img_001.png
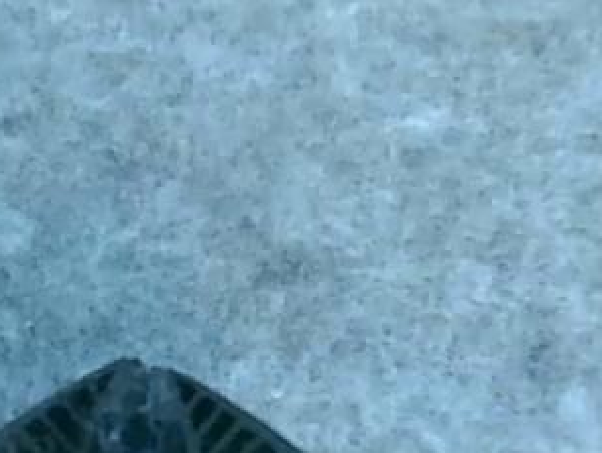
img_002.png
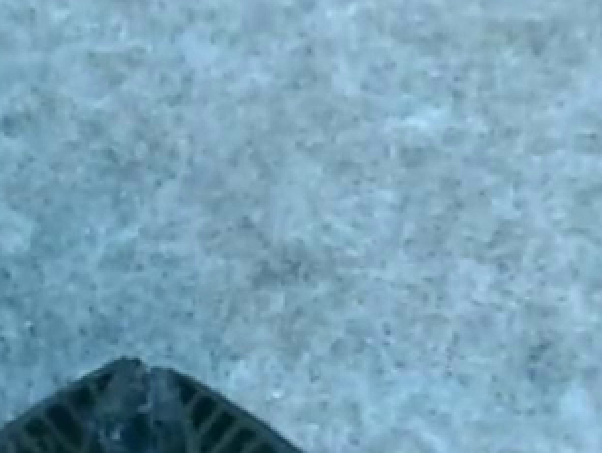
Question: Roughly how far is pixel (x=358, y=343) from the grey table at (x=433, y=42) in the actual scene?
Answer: About 4.9 centimeters.

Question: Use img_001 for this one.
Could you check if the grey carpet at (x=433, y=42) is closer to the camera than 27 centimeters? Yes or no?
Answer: yes

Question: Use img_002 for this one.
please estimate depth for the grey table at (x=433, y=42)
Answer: About 14.5 centimeters from the camera.

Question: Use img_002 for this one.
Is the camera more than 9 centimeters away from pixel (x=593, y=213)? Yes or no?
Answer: yes

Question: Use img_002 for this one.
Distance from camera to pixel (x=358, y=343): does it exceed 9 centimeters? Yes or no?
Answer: yes

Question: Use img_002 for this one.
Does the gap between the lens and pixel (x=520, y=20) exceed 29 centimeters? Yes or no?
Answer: no

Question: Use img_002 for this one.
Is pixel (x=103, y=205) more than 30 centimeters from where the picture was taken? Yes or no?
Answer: no

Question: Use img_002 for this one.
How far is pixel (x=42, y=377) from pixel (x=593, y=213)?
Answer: It's about 8.8 centimeters.

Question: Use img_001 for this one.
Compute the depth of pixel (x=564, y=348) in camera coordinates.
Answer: Roughly 13.9 centimeters.

